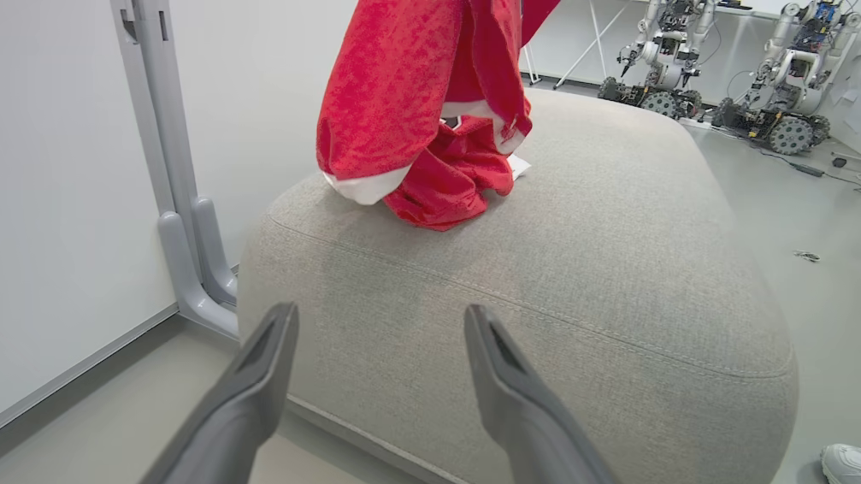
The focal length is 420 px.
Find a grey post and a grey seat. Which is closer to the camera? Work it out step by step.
Grey post: at (180, 214), depth: about 67.4 cm
Grey seat: at (591, 256), depth: about 37.8 cm
Compare the depths: 37.8 < 67.4
Answer: grey seat
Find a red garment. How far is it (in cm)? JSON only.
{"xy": [420, 85], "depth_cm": 26.5}
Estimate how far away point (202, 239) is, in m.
0.715
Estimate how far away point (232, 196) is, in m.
0.760
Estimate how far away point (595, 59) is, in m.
3.426
